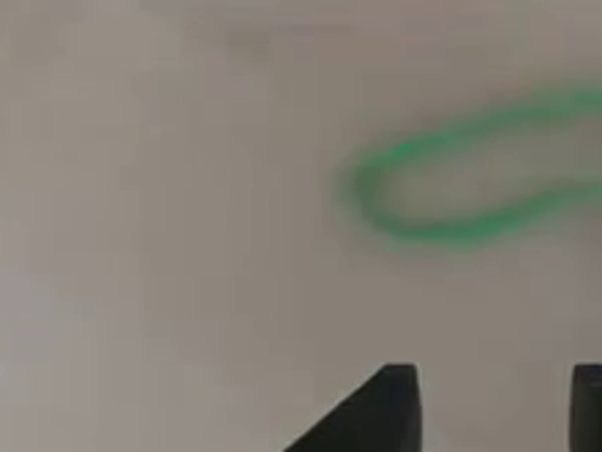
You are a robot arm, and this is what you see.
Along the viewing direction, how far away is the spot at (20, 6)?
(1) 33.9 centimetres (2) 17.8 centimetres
2
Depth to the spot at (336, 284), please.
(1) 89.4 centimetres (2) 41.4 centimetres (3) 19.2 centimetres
3
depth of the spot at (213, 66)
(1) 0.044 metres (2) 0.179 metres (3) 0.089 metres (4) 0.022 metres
2
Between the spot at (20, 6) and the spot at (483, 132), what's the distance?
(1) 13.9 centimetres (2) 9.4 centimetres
2
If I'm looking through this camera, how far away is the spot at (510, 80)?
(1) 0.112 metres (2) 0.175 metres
2
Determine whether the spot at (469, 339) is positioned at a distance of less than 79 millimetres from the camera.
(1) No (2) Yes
1
